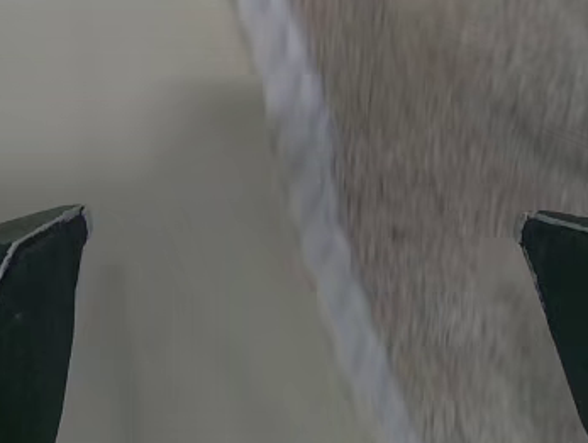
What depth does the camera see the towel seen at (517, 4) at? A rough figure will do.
13 cm

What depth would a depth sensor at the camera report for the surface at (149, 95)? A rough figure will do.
12 cm

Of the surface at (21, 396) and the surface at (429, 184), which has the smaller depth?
The surface at (21, 396)

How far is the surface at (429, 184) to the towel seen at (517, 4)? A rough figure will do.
4 cm

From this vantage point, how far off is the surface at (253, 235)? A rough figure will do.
12 cm

